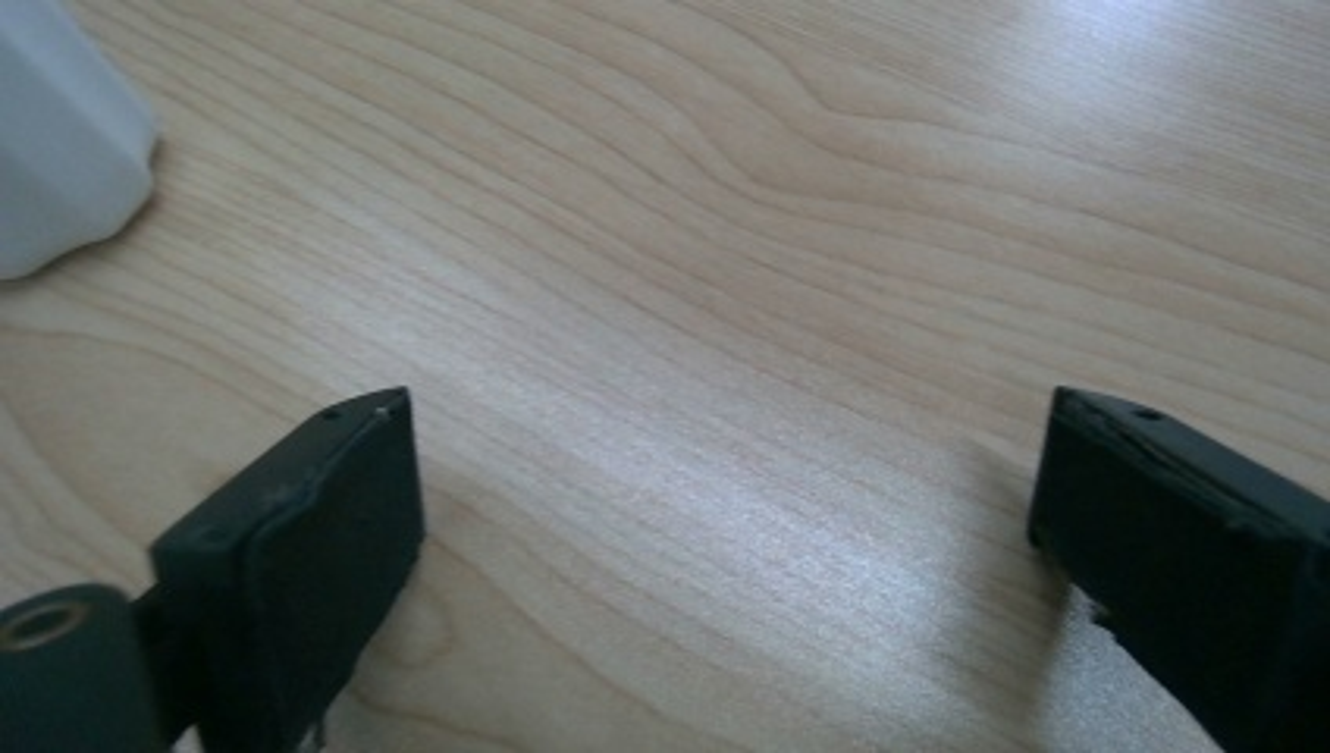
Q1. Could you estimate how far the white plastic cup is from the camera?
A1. Roughly 11.3 cm from the viewpoint.

